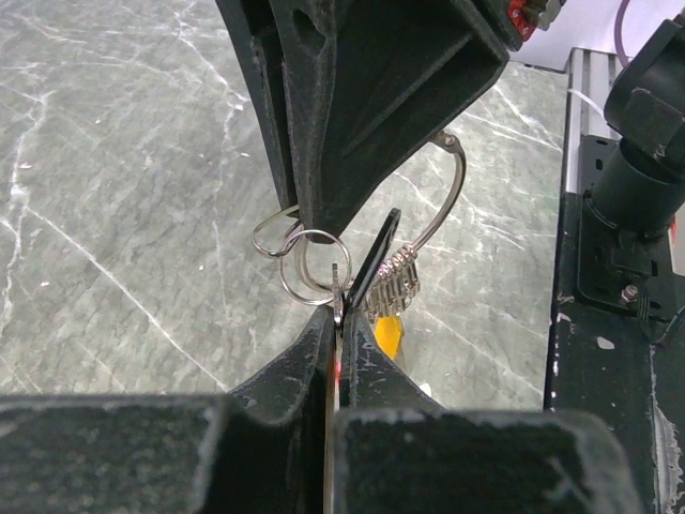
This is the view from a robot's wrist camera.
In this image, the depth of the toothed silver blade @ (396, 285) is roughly 8.4 in.
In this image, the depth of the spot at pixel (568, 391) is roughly 11.1 in.
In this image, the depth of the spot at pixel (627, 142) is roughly 12.9 in.
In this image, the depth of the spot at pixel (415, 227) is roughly 14.5 in.
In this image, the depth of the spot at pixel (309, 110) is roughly 4.3 in.
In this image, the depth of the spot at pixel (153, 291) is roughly 13.0 in.
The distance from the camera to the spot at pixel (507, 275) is 13.4 in.
